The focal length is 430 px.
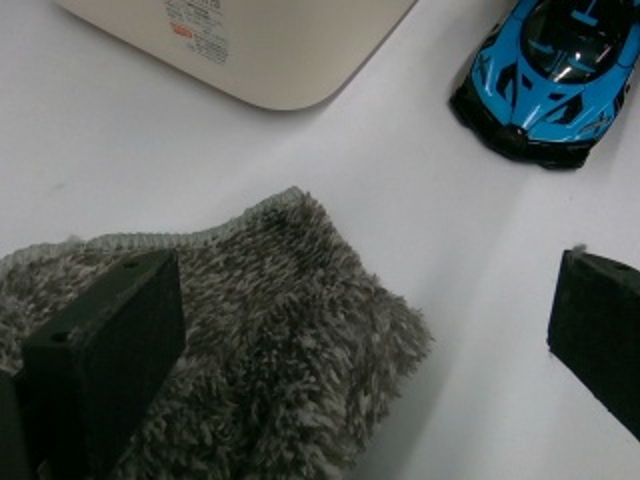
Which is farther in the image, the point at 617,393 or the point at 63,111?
the point at 63,111

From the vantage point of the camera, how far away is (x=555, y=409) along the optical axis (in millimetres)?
149

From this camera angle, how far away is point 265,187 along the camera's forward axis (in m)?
0.183

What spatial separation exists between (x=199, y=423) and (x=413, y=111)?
0.546ft

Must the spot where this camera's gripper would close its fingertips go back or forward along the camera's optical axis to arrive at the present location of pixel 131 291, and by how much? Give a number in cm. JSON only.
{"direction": "back", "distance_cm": 3.9}

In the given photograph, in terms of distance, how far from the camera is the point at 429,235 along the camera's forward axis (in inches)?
6.97

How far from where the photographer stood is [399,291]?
0.165 m

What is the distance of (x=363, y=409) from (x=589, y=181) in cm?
15.7

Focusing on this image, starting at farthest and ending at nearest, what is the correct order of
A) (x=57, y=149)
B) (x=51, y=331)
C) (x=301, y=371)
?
(x=57, y=149) → (x=301, y=371) → (x=51, y=331)

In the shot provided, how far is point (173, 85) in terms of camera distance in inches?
8.11

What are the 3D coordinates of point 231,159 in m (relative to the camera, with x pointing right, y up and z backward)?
(-0.038, 0.035, -0.188)

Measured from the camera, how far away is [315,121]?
201mm

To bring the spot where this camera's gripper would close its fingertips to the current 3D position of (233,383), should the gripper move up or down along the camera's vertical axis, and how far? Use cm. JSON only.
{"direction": "down", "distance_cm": 3.1}

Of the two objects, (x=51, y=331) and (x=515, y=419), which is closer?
(x=51, y=331)

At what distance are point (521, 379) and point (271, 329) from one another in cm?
9.7

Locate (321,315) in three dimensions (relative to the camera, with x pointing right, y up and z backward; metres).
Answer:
(0.000, -0.018, -0.107)

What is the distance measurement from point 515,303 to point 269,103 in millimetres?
129

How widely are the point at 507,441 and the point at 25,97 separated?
0.243m

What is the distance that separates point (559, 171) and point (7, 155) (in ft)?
0.795

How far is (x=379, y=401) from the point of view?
0.378 feet

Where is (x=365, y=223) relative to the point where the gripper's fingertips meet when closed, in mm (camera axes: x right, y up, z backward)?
(6, 13, -65)

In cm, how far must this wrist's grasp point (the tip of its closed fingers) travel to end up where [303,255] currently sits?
4.7

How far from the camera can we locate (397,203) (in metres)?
0.183

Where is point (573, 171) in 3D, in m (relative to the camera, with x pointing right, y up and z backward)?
(0.117, 0.032, -0.198)

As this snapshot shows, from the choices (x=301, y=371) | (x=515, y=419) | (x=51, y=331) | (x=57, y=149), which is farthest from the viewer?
(x=57, y=149)

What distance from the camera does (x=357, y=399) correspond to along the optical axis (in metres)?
0.112

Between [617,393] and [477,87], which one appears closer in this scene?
[617,393]
